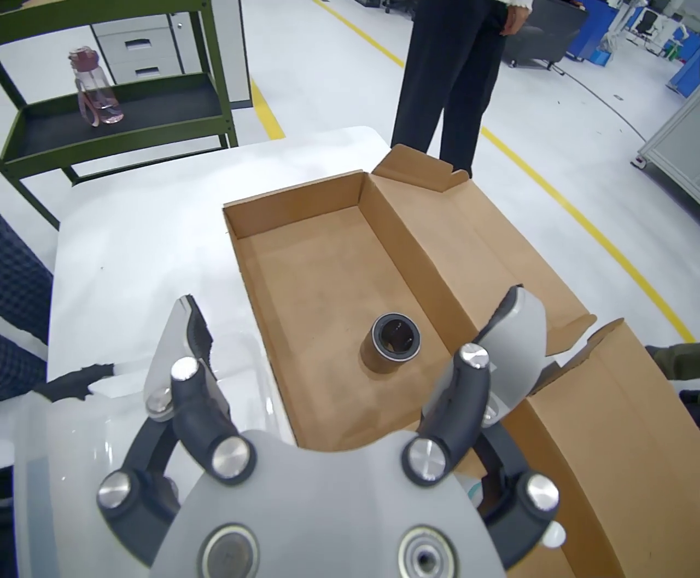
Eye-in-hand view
Query: Please report the distance between the lens and the green shelf cart seen at (168, 106).
[a] 861 mm
[b] 402 mm
Result: a
Query: Please report the distance between the lens and the surface at (292, 11).
[a] 7814 mm
[b] 5500 mm
[c] 2725 mm
[d] 3871 mm
Result: c
Query: Please report the distance between the lens and the surface at (181, 113).
[a] 841 mm
[b] 465 mm
Result: a
Query: Please report the distance between the lens and the surface at (493, 151).
[a] 829 mm
[b] 1663 mm
[c] 3333 mm
Result: b
Query: Please report the distance between the lens and the surface at (246, 273).
[a] 194 mm
[b] 317 mm
Result: b
Query: Please report the distance between the lens and the surface at (332, 367).
[a] 965 mm
[b] 547 mm
[c] 1704 mm
[d] 310 mm
Result: d
Query: Depth reading at the surface at (97, 522)?
[a] 950 mm
[b] 460 mm
[c] 223 mm
Result: c
